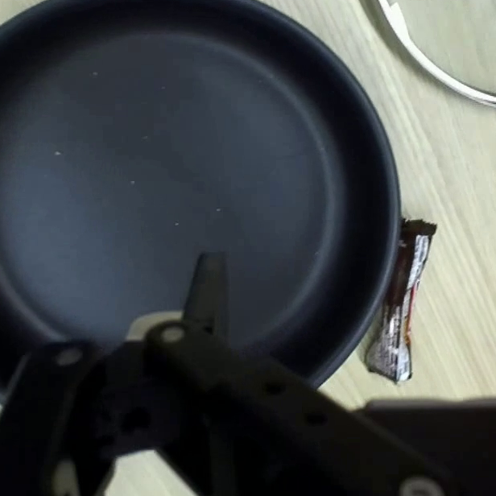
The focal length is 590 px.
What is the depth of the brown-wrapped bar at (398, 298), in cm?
43.5
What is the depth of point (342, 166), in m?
0.392
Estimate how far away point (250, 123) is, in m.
0.387
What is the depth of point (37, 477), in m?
0.077
